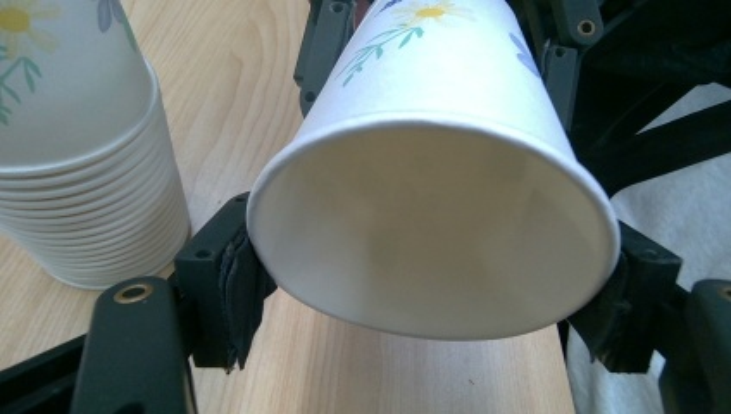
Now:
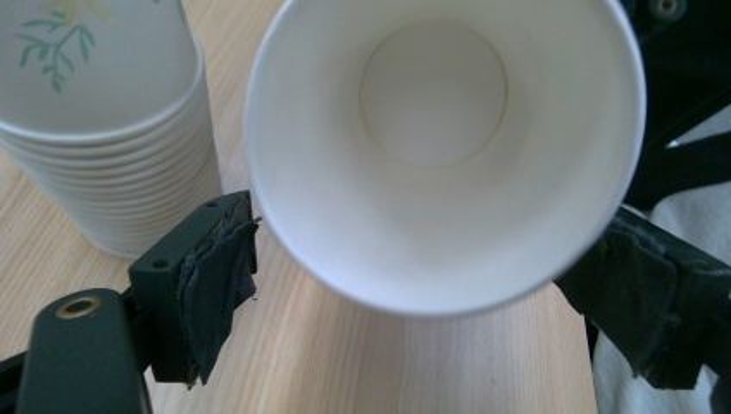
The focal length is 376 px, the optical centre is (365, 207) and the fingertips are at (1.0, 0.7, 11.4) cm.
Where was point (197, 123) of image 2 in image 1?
[156, 145]
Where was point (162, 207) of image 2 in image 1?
[125, 234]
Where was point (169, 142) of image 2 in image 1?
[128, 167]
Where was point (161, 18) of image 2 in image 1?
[110, 45]
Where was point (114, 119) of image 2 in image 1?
[67, 148]
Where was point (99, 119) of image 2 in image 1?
[51, 149]
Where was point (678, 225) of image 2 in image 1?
[631, 217]
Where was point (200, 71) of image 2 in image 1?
[156, 94]
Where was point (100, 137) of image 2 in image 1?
[54, 166]
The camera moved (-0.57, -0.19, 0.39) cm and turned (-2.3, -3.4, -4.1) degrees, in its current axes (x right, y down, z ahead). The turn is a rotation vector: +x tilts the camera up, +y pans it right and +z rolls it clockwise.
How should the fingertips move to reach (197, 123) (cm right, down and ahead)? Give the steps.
Match in image 1: (156, 145)
Lens distortion: small
With the camera's turn undone = (156, 145) rotated by (2.3, 3.4, 4.1) degrees = (188, 118)
Shift in x = 188 - 197 = -9 px, too small to triangulate
Depth by eye ≈ 14.5 cm
Right of the camera = (x - centre x) · depth / focal length = (197 - 365) · 14.5 / 376 = -6.5 cm
Down from the camera = (y - centre y) · depth / focal length = (123 - 207) · 14.5 / 376 = -3.2 cm
From the fingertips = (right, down, depth) - fingertips = (-6.5, -3.2, 14.5) - (1.0, 0.7, 11.4) = (-7.5, -3.9, 3.1) cm
Would closing now pinch that exact spot? no
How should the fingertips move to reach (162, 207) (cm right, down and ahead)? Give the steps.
Match in image 1: (125, 234)
Lens distortion: small
With the camera's turn undone = (125, 234) rotated by (2.3, 3.4, 4.1) degrees = (155, 202)
Shift in x = 155 - 162 = -7 px, too small to triangulate
Depth by eye ≈ 16.0 cm
Right of the camera = (x - centre x) · depth / focal length = (162 - 365) · 16.0 / 376 = -8.6 cm
Down from the camera = (y - centre y) · depth / focal length = (207 - 207) · 16.0 / 376 = 0.0 cm
From the fingertips = (right, down, depth) - fingertips = (-8.6, 0.0, 16.0) - (1.0, 0.7, 11.4) = (-9.6, -0.7, 4.6) cm
Would closing now pinch that exact spot? no
